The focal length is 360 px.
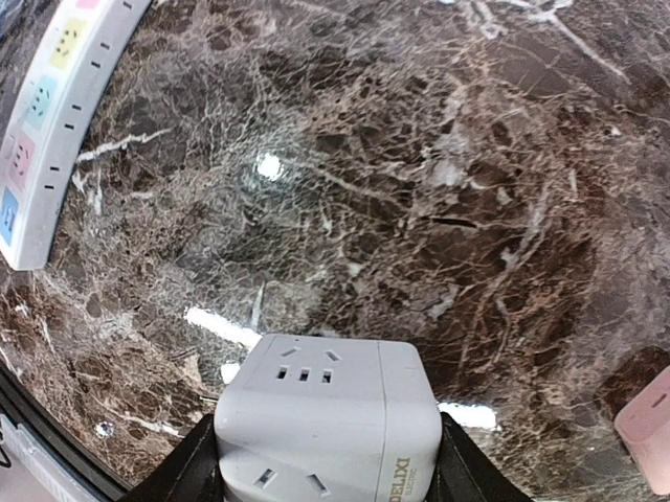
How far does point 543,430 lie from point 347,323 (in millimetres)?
99

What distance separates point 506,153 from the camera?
0.123 m

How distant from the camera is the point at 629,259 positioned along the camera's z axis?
0.108 m

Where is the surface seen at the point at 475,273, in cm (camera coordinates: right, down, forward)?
(5.7, 0.8, 12.9)

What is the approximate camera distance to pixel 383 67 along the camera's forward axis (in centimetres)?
13.6

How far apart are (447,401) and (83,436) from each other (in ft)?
0.868

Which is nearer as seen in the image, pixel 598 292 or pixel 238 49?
pixel 598 292

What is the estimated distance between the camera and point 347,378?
0.095 m

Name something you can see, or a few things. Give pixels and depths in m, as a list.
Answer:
- white cube adapter [327,429]: 0.078 m

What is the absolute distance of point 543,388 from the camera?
12.1cm

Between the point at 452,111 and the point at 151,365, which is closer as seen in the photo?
the point at 452,111

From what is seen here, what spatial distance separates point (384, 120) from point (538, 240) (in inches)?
3.02

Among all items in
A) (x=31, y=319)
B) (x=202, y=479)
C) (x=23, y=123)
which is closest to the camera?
(x=202, y=479)

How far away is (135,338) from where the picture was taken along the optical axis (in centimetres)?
18.2

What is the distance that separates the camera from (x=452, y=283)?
0.131m

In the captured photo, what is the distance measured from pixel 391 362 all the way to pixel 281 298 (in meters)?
0.064

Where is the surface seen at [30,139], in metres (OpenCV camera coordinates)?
(-0.192, -0.073, 0.171)

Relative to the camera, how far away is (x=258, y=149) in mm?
154
